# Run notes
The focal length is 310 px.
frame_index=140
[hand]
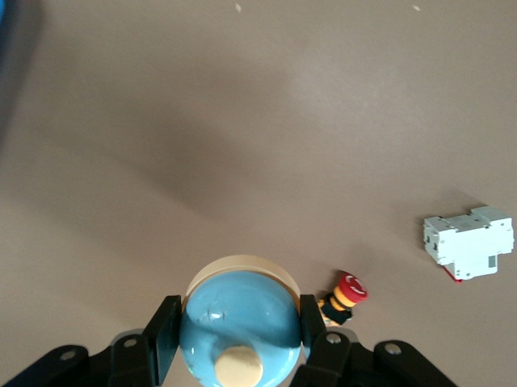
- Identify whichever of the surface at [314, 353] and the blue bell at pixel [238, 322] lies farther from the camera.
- the blue bell at pixel [238, 322]
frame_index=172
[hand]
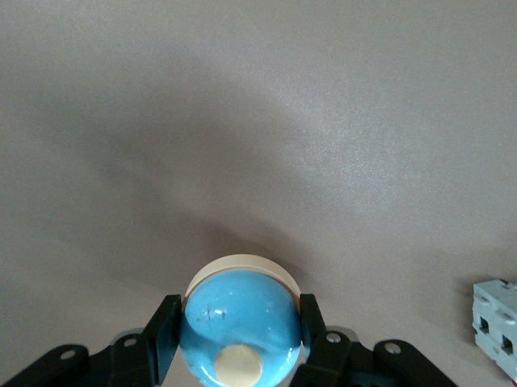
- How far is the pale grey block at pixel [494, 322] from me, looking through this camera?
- roughly 17.0 centimeters
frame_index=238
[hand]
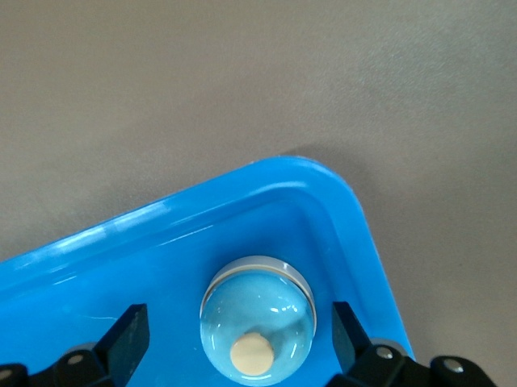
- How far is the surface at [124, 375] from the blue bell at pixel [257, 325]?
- roughly 5.8 centimeters
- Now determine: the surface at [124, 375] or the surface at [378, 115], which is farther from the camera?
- the surface at [378, 115]
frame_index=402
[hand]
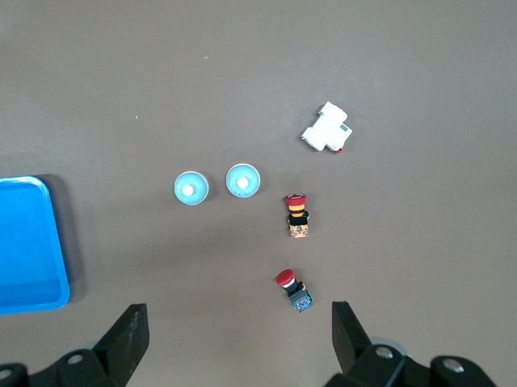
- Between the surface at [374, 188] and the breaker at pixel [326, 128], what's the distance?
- roughly 15.2 centimeters
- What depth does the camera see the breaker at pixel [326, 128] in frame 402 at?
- roughly 54.1 centimeters
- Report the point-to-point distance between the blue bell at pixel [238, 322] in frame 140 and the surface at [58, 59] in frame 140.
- roughly 33.3 centimeters
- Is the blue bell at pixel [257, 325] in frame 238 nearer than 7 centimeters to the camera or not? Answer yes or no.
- no
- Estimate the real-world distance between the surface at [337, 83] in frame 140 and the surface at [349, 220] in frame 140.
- roughly 15.3 centimeters
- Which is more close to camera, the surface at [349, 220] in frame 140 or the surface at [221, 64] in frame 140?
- the surface at [221, 64] in frame 140
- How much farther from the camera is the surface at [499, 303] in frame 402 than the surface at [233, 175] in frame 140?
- 27.0 centimeters
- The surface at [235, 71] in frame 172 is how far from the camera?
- roughly 16.2 centimeters
